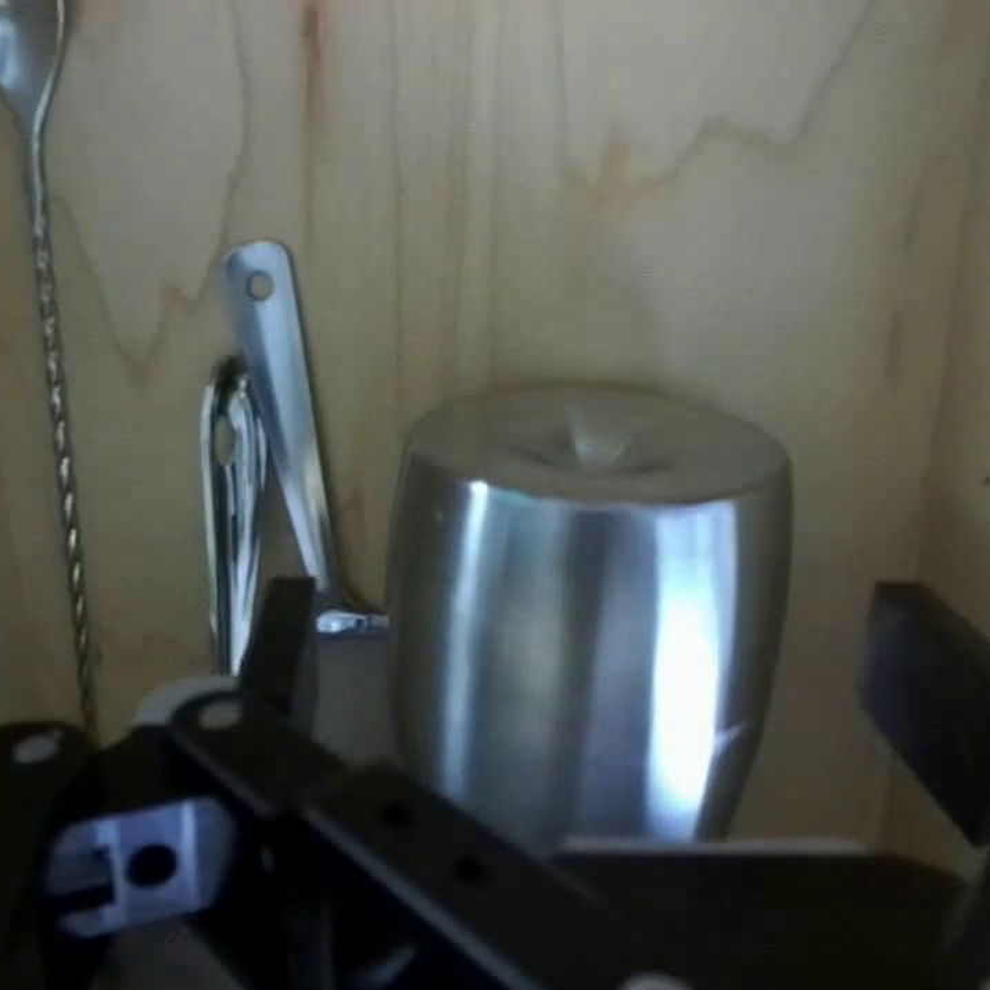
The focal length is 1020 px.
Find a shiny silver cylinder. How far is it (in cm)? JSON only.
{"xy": [592, 510], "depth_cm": 18.8}
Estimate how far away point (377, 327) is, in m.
0.253
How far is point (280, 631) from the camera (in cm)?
13.6
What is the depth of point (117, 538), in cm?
28.3
